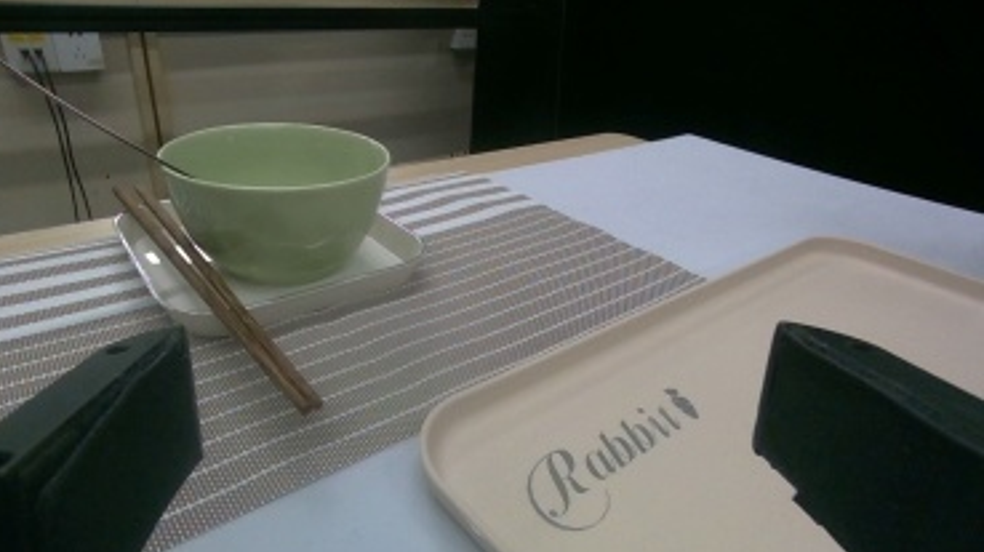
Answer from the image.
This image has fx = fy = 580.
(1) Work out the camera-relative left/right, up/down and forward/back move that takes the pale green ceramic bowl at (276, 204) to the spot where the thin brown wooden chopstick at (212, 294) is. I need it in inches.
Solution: left by 1.3 inches; down by 1.7 inches; forward by 0.3 inches
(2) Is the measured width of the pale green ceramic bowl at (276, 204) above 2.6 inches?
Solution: yes
